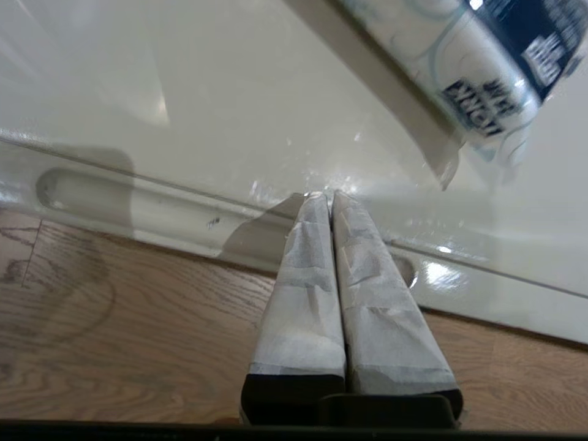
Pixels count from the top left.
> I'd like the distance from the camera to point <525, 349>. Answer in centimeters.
90.1 cm
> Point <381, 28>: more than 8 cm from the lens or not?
Yep
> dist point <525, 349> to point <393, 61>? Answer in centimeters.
97.2 cm
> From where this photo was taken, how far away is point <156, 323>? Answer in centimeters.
70.4 cm
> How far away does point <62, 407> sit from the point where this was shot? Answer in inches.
26.0 in
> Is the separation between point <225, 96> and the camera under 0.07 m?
Nope
